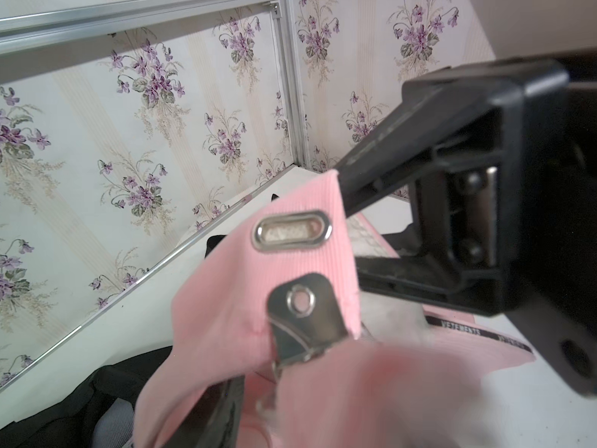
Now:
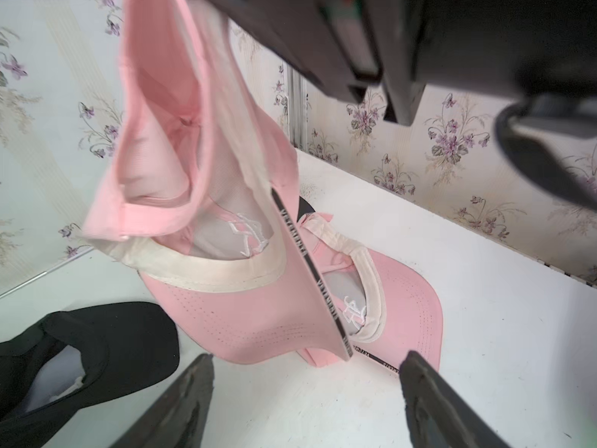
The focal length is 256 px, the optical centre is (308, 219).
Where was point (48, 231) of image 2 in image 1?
[79, 286]
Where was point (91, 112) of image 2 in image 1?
[109, 167]
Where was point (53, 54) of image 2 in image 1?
[72, 120]
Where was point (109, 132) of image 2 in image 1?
[127, 183]
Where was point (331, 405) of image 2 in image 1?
hidden
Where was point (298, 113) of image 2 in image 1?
[299, 133]
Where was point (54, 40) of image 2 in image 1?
[72, 108]
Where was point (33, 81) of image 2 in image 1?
[56, 148]
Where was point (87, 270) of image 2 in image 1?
[121, 319]
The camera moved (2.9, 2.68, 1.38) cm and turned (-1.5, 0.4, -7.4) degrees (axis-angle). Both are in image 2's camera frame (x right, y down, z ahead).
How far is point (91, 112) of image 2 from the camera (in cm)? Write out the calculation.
Match in image 1: (109, 167)
Lens distortion: small, but non-square pixels can throw off triangulation
Depth: about 43.5 cm
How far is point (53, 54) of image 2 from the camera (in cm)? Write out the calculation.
Match in image 1: (72, 120)
Lens distortion: small, but non-square pixels can throw off triangulation
Depth: about 37.6 cm
